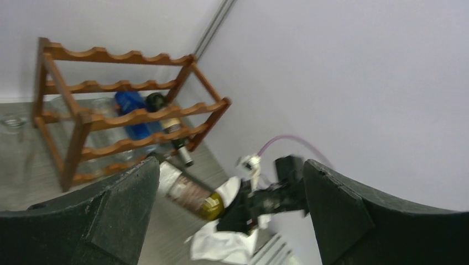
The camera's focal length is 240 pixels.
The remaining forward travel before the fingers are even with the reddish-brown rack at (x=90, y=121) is 8 in.
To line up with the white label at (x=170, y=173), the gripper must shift left.
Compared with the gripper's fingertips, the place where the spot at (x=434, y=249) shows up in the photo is lower.
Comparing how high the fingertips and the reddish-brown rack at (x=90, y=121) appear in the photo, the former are lower.
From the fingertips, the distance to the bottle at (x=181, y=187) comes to 15 in.
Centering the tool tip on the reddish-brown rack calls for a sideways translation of 10 in to the left.
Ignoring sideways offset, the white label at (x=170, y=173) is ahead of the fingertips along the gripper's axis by 7 in.
